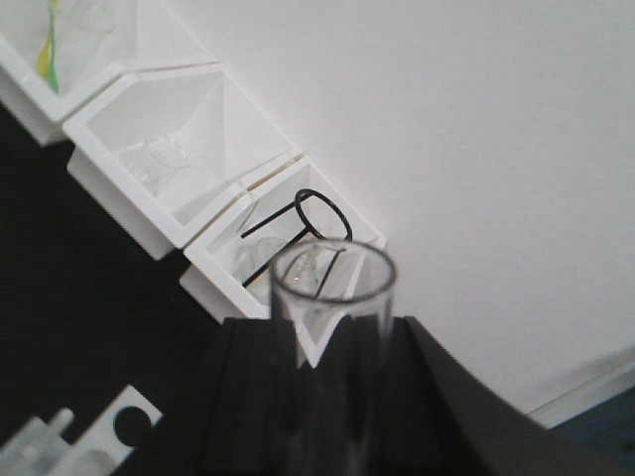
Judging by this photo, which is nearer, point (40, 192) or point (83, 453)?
point (83, 453)

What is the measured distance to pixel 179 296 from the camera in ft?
1.627

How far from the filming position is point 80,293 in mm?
426

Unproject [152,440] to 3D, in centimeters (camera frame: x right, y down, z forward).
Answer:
(-2.4, 3.3, 7.4)

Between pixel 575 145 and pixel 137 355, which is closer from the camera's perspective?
pixel 137 355

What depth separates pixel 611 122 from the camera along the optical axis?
20.54 inches

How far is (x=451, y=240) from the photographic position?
2.032 feet

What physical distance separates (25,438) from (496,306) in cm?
52.4

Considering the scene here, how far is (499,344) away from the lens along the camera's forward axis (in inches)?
25.64

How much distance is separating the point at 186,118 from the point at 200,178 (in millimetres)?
79

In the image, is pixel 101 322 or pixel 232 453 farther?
pixel 101 322

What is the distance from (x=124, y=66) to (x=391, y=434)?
0.476 meters

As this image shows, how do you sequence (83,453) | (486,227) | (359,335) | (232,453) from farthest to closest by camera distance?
(486,227) > (83,453) > (359,335) > (232,453)

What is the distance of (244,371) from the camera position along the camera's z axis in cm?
9.3

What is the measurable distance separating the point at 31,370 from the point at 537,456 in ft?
1.267

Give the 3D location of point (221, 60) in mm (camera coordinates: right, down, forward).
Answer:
(-121, -205, 630)

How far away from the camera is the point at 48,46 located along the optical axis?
0.524 meters

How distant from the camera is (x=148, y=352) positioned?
43.4 centimetres

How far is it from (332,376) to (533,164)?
534mm

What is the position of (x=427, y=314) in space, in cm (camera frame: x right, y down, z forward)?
(15.0, 12.8, 66.7)

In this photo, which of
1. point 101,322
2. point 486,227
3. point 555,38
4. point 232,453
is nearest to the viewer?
point 232,453

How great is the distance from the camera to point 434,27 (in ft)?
1.776

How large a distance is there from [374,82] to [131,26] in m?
0.322
